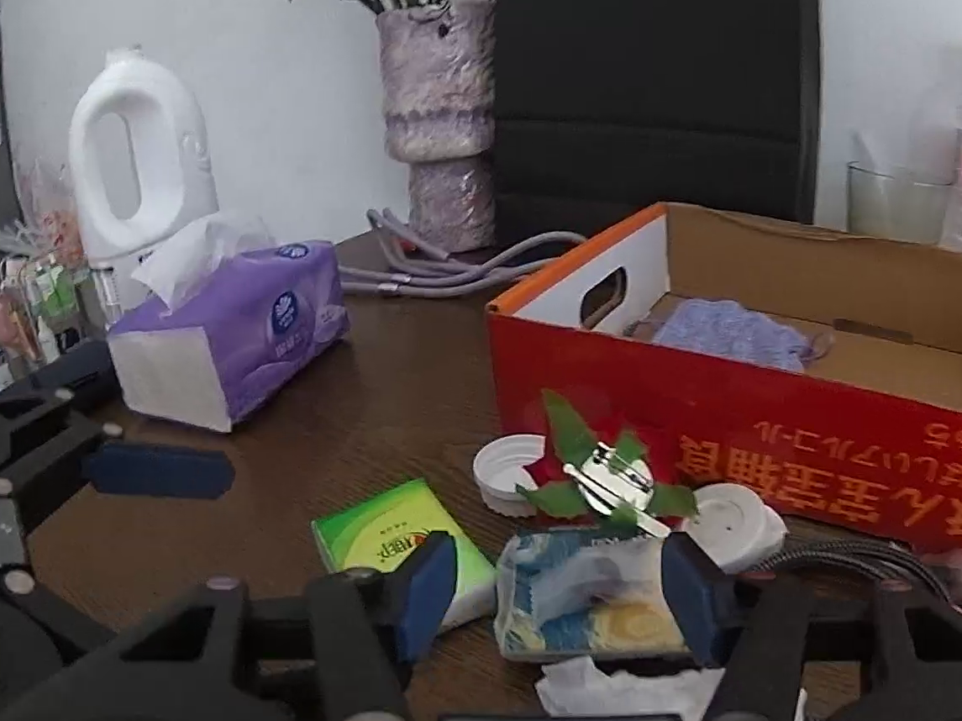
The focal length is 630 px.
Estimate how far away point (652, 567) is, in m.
0.200
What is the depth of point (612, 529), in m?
0.216
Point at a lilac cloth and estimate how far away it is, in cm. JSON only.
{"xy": [719, 328], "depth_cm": 36.6}
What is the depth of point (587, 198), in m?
0.479
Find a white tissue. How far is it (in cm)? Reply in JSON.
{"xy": [178, 267], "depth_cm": 29.8}
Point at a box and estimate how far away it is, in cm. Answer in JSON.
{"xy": [892, 438], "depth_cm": 20.0}
